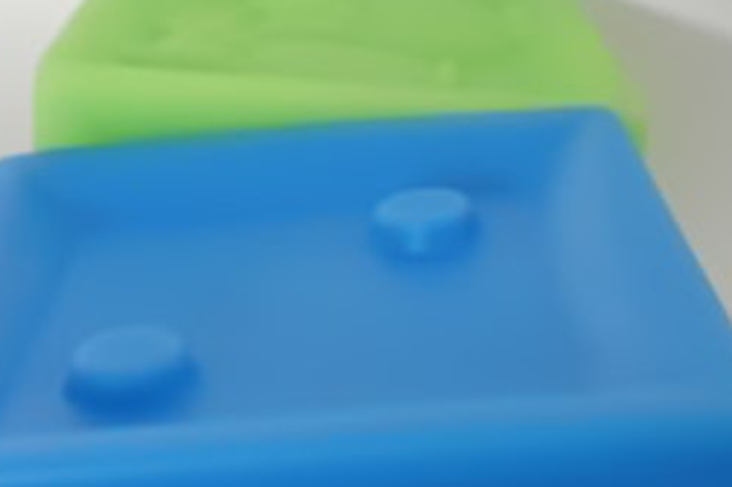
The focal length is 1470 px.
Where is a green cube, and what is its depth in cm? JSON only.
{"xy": [191, 45], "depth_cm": 14.1}
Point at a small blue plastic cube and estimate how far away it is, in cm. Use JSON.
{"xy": [287, 468], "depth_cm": 8.0}
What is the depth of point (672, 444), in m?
0.079
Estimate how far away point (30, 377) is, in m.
0.091
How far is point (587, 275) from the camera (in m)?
0.098
